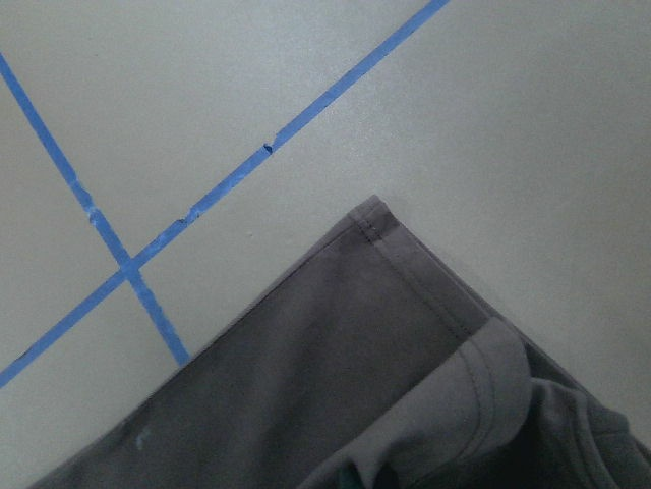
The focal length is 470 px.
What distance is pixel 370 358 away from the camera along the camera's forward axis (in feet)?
0.866

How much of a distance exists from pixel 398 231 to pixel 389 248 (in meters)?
0.012

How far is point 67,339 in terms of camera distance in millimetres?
319

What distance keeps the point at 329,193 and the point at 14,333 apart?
244 millimetres

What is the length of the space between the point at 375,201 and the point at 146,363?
0.581 feet

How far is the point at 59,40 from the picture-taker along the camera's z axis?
417mm

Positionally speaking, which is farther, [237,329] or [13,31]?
[13,31]

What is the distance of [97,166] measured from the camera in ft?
1.181

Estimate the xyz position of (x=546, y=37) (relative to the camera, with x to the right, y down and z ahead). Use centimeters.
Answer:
(14.0, -13.1, 29.9)

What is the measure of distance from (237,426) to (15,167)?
0.284m

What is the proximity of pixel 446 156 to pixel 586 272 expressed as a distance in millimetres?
103

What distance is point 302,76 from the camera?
336 millimetres

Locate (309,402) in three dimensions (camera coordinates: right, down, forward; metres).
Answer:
(-0.010, 0.090, 0.264)

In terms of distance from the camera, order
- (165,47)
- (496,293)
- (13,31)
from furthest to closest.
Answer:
1. (13,31)
2. (165,47)
3. (496,293)

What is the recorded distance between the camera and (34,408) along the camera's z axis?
1.016ft

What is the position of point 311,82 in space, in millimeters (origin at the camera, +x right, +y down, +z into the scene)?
(-11, -114, 333)

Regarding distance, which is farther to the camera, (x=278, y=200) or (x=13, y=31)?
(x=13, y=31)

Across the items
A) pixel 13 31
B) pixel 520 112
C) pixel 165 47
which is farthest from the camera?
pixel 13 31

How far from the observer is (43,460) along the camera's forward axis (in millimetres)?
296

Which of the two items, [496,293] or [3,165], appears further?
[3,165]

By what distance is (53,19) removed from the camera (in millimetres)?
428

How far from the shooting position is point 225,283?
302 millimetres

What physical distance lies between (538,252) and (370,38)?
186 mm
